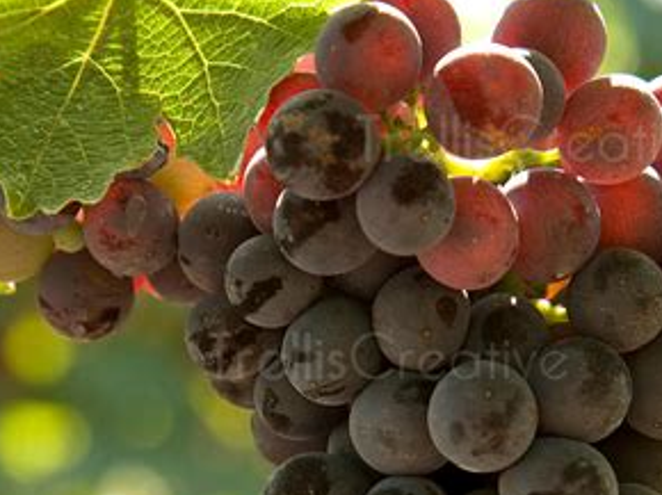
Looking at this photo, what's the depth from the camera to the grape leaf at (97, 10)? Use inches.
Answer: Approximately 16.4 inches.
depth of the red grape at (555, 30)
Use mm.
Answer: Approximately 391 millimetres.
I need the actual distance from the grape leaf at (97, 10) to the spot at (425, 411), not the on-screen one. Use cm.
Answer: Approximately 8.3 centimetres.
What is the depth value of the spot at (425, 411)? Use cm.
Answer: Approximately 37.8 centimetres.
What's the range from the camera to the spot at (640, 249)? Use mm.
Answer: Approximately 391 millimetres.
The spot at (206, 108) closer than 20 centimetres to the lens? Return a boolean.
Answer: False
